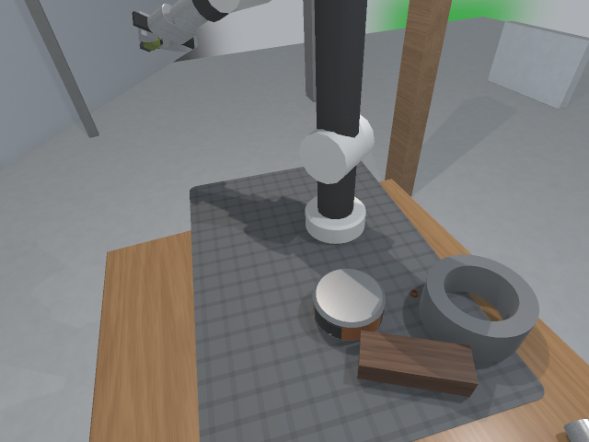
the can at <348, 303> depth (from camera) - 39.4 cm
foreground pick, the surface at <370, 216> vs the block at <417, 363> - the block at <417, 363>
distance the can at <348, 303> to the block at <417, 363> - 9.2 cm
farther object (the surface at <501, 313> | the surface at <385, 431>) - the surface at <501, 313>
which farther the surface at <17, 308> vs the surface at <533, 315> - the surface at <17, 308>
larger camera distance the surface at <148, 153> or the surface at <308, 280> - the surface at <148, 153>
